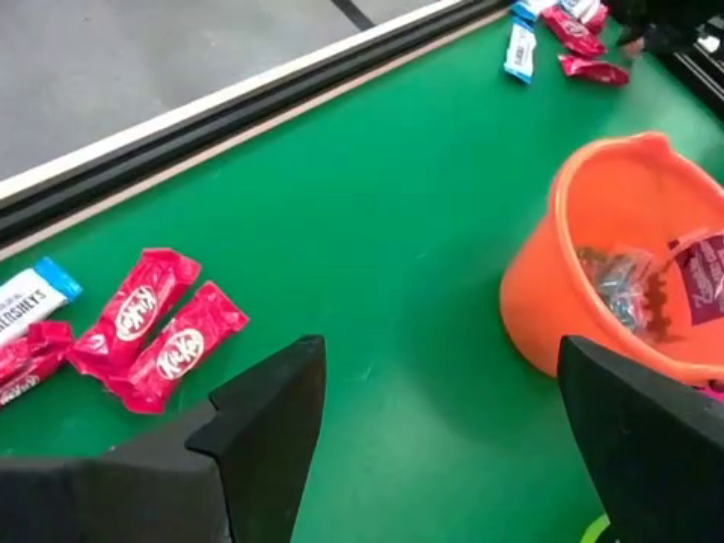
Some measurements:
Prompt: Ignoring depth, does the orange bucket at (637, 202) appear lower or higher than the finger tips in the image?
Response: higher

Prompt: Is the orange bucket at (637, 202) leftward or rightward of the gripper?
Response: right

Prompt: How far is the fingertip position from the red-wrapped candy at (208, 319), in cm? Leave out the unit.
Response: 25.1

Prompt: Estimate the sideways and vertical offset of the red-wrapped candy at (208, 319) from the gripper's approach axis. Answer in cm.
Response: left: 13.9, down: 8.0

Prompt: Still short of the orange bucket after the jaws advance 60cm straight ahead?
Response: no

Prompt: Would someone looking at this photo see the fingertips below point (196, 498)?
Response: no

